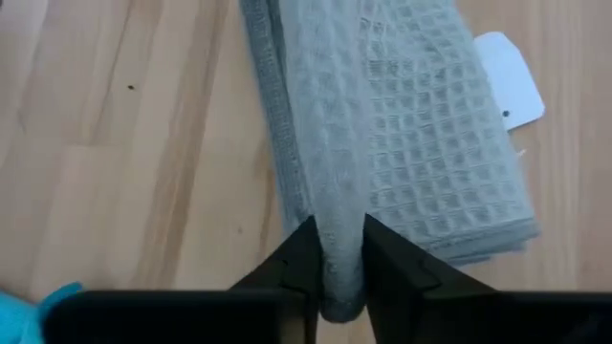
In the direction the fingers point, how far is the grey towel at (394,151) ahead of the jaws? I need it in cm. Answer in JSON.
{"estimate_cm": 2.3}

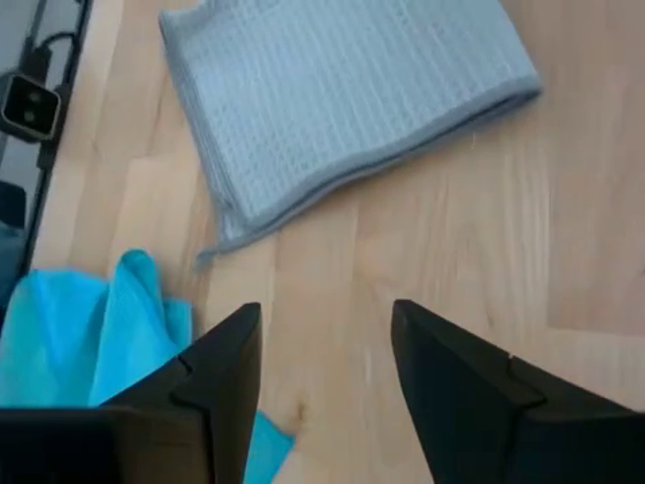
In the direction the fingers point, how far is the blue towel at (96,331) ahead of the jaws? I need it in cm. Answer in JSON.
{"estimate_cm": 15.5}

